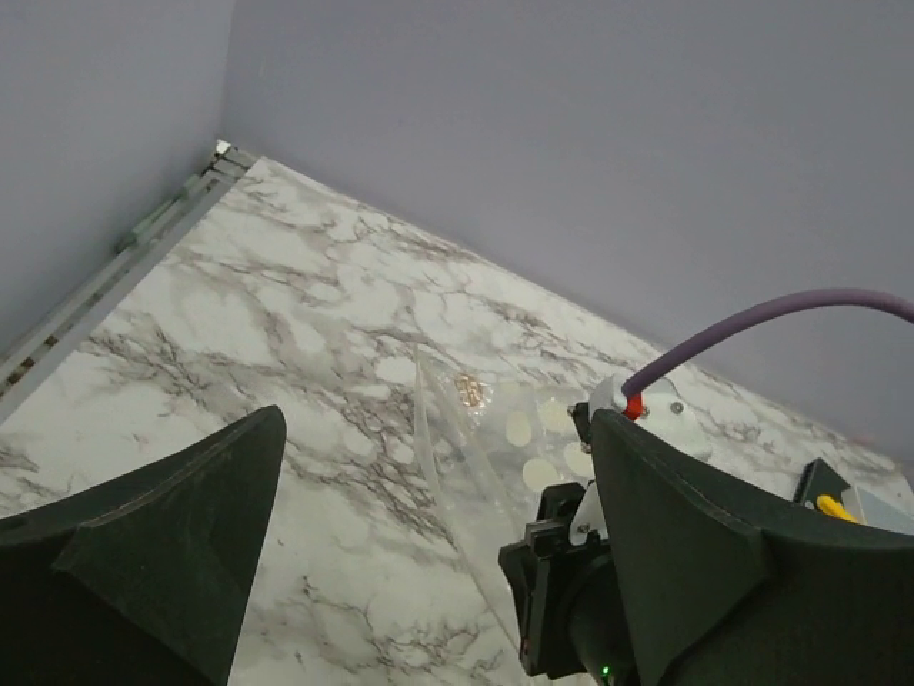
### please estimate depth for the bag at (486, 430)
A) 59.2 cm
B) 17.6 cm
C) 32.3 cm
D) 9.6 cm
A) 59.2 cm

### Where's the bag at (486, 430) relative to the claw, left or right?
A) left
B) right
B) right

